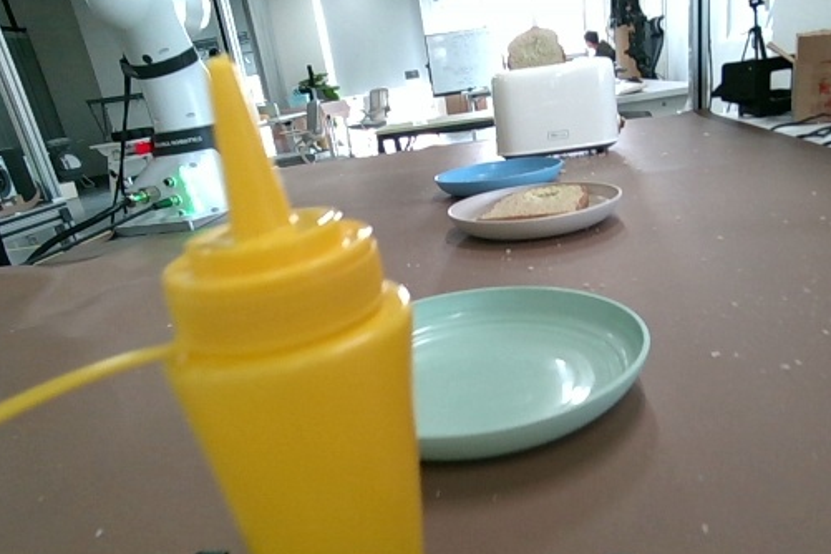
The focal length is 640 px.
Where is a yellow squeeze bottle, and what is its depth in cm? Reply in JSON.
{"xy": [287, 362], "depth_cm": 10.2}
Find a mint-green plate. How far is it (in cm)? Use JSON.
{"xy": [519, 365], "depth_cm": 38.6}
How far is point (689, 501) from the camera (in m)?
0.26
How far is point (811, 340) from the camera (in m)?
0.38
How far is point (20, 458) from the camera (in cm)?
37.4
